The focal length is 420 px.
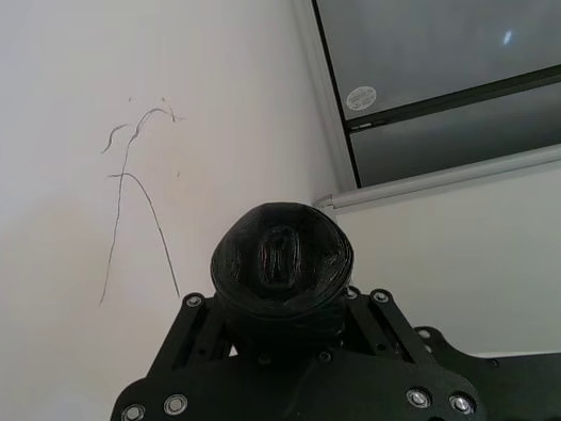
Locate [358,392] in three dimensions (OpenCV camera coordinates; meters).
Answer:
(0.020, 0.046, 0.106)

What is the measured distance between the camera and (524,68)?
0.92m

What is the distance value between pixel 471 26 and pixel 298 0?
1.257 ft

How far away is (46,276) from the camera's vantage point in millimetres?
209

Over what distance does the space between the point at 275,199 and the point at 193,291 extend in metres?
0.25

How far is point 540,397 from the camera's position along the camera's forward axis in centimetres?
18.0

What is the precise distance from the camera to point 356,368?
0.11 metres

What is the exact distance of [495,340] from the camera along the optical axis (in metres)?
0.81

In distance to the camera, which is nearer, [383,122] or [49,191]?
[49,191]

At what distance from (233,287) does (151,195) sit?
20.2 cm

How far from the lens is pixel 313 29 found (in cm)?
89.1

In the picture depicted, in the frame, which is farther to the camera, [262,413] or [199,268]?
[199,268]

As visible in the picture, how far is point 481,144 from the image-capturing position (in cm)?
100.9

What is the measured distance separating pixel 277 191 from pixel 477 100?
0.63 meters

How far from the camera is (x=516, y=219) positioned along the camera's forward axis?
0.73m

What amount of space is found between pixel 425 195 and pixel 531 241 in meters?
0.20

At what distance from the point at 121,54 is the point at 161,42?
0.196 feet

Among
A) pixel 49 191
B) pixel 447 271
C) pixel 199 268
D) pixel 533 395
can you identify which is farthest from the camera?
pixel 447 271

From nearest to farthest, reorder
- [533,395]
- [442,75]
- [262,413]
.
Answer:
[262,413]
[533,395]
[442,75]

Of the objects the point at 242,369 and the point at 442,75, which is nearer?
the point at 242,369

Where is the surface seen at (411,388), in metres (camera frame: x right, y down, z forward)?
(0.034, 0.046, 0.108)

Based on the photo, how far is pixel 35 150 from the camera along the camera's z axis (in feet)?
0.69

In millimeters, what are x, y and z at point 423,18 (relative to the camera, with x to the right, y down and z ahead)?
(309, -415, 906)
